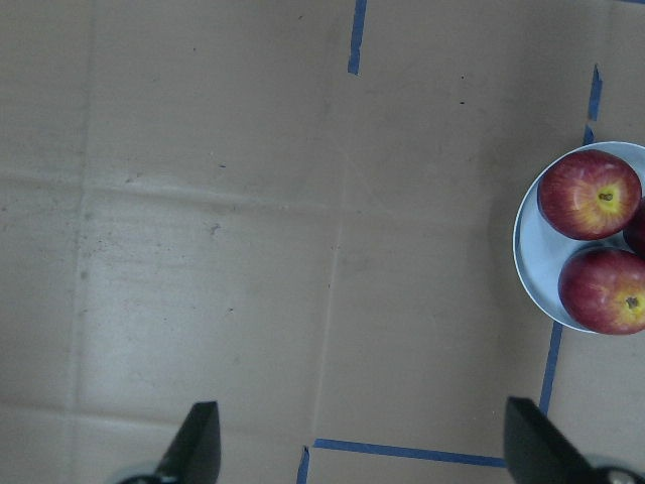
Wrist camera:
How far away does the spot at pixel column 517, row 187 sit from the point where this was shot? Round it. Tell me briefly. Approximately 46 centimetres.
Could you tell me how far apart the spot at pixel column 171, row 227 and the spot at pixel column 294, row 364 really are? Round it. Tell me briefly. About 18 centimetres.
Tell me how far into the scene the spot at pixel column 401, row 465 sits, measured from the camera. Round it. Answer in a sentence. The depth is 48 centimetres.
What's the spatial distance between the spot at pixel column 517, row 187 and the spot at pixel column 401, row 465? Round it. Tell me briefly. About 30 centimetres, straight-line.
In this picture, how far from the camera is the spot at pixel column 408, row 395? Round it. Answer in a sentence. The camera is 48 centimetres from the spot at pixel column 408, row 395.
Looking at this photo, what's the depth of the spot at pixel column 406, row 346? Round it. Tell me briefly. 47 centimetres.
